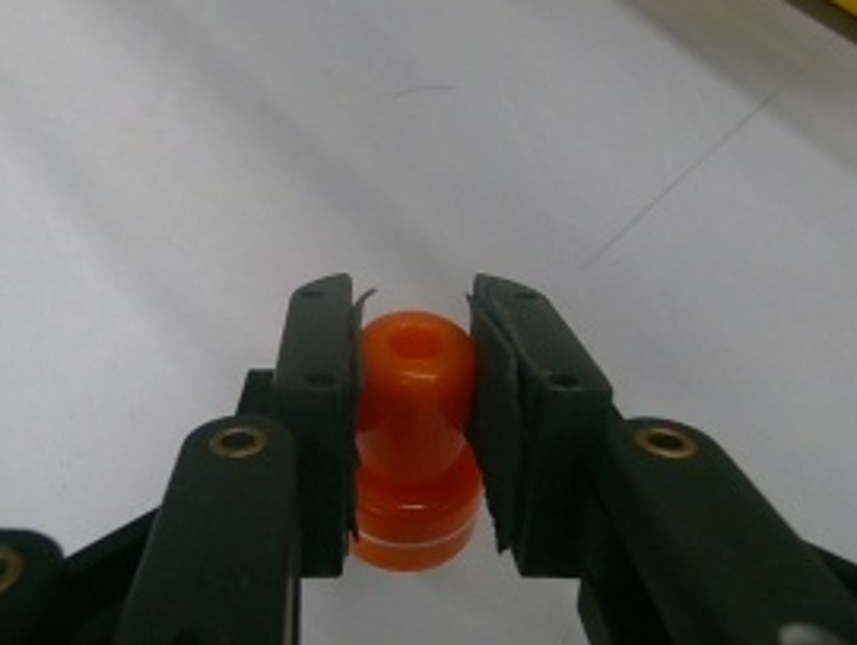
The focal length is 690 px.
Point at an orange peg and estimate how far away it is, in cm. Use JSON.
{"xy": [417, 468], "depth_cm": 9.7}
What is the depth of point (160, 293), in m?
0.159
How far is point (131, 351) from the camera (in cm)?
15.3
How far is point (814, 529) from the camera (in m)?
0.138
